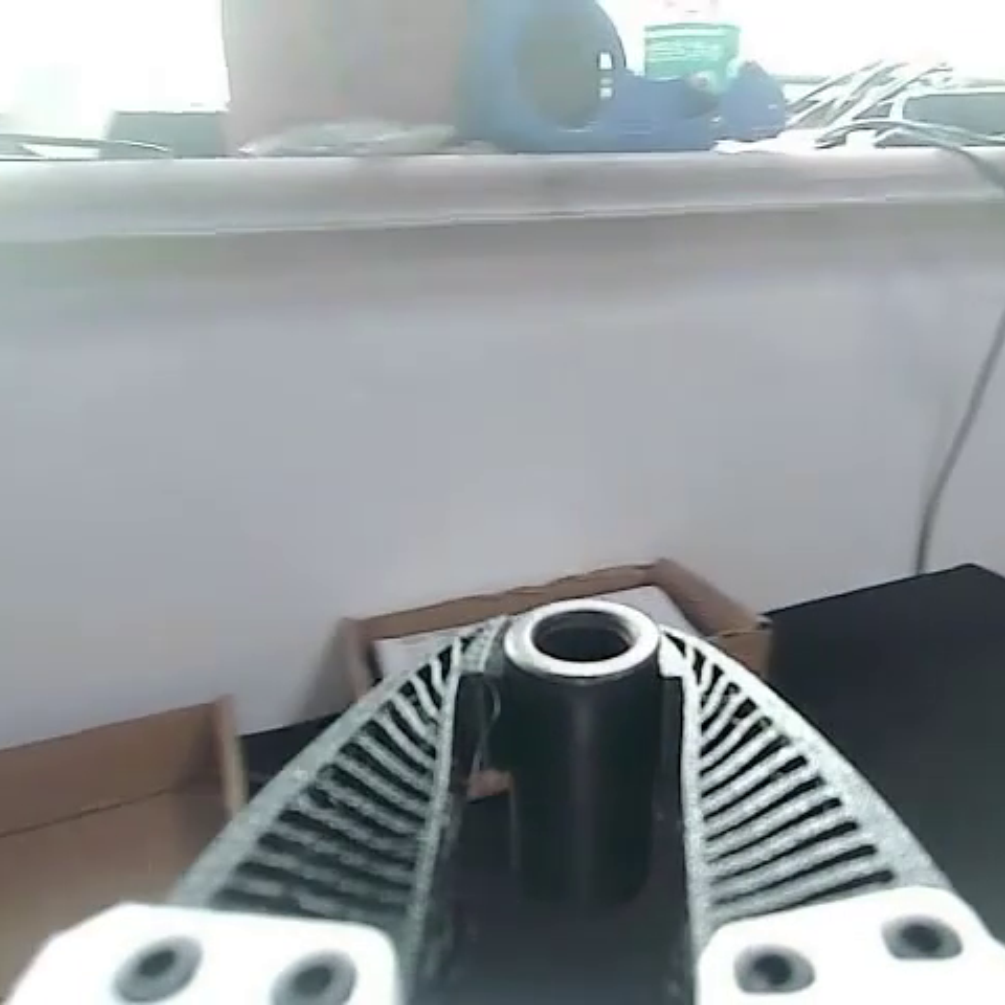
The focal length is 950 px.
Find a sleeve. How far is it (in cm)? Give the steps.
Position in the image: (583, 775)
Endpoints: (566, 902), (578, 601)
Size in the image = √((578 − 566)² + (902 − 601)²) = 301 px
Actual size ≈ 4.0 cm
Distance = focal length × actual size / size in the image = 950 × 4.0 / 301 = 12.6 cm
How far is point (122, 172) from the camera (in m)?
0.375
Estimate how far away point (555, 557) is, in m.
0.514
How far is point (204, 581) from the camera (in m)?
0.444
